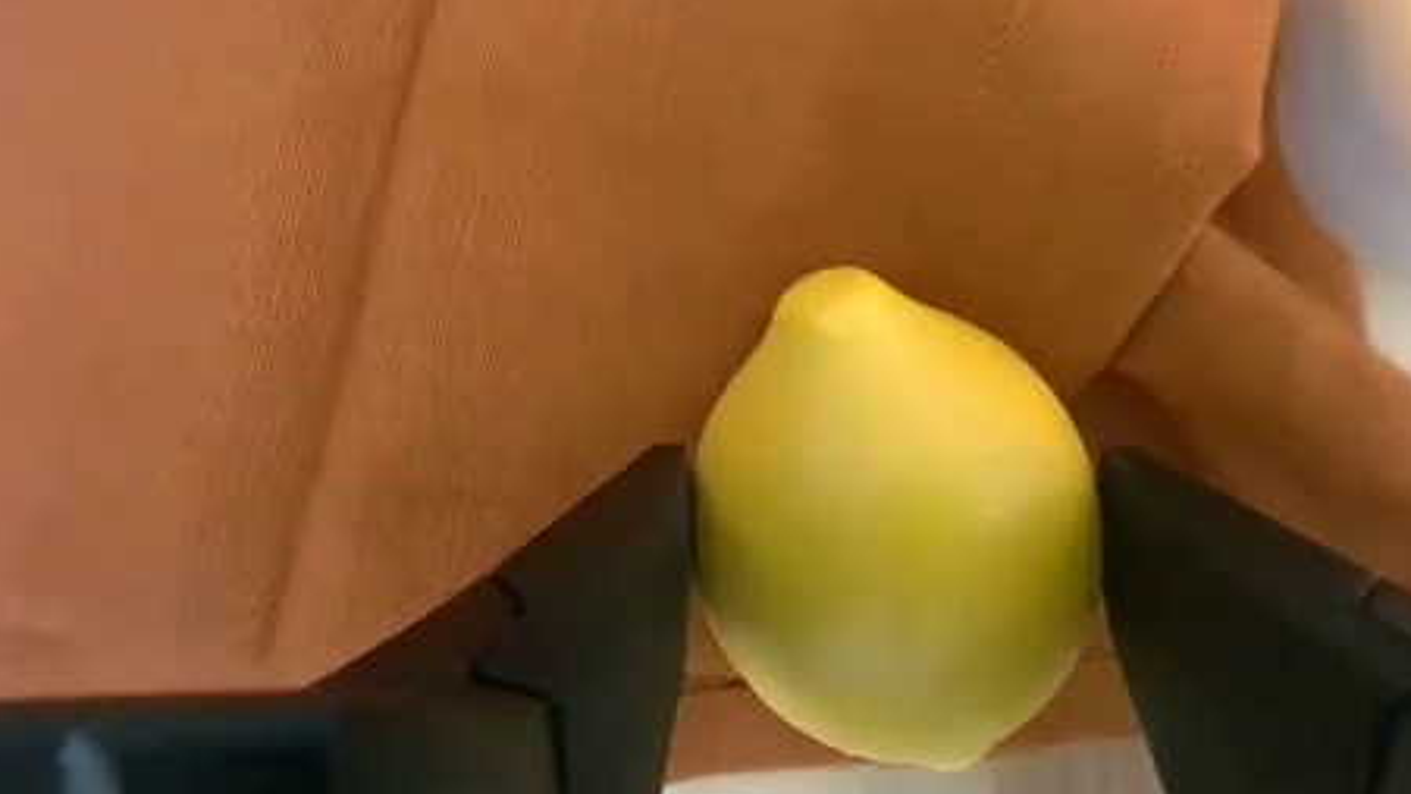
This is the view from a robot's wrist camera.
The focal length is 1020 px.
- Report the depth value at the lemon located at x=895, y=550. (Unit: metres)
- About 0.092 metres.
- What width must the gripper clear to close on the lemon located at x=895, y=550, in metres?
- About 0.043 metres.
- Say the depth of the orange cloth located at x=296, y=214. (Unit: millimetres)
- About 108 millimetres.
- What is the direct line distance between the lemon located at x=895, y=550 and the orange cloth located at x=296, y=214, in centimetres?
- About 7.2 centimetres.
